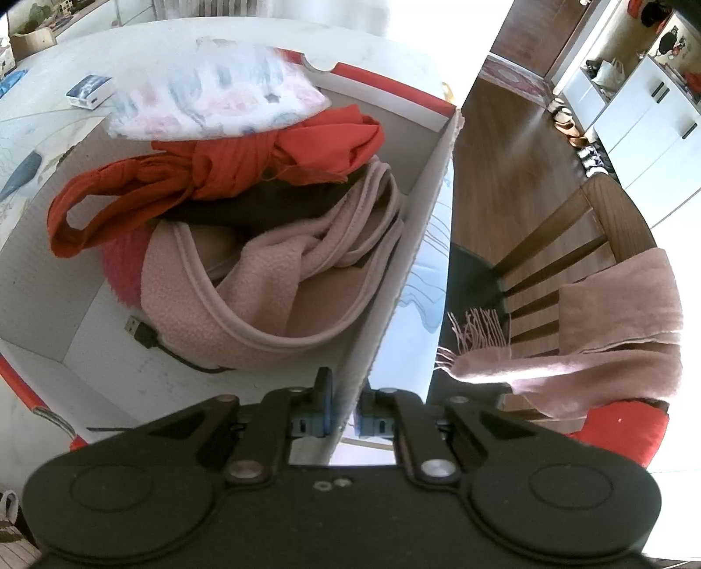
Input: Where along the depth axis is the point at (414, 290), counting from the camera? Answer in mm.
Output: 245 millimeters.
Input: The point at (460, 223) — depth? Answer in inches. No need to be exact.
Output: 48 inches.
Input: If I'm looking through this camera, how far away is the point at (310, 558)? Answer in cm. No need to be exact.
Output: 3 centimeters.
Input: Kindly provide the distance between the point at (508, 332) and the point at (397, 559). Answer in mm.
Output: 614 millimeters.
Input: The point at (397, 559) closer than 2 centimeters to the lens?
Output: No.
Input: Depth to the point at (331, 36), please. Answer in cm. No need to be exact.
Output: 39 centimeters.
